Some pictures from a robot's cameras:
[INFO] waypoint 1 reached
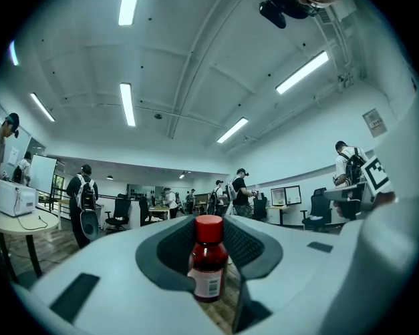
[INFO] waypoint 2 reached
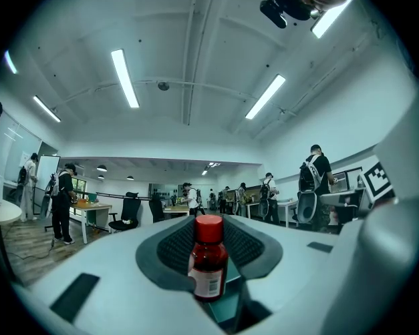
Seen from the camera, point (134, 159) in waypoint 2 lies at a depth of 260 cm.
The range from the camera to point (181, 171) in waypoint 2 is 543 cm.
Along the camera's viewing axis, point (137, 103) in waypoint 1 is 224 cm out.
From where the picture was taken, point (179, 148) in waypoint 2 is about 291 cm away.
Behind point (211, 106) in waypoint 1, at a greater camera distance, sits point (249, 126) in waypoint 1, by 59 cm.
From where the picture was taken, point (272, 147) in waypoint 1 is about 301 cm away.
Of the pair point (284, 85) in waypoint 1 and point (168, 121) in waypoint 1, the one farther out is point (168, 121) in waypoint 1.
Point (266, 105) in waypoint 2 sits 231 cm from the camera.
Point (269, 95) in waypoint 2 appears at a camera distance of 155 cm.
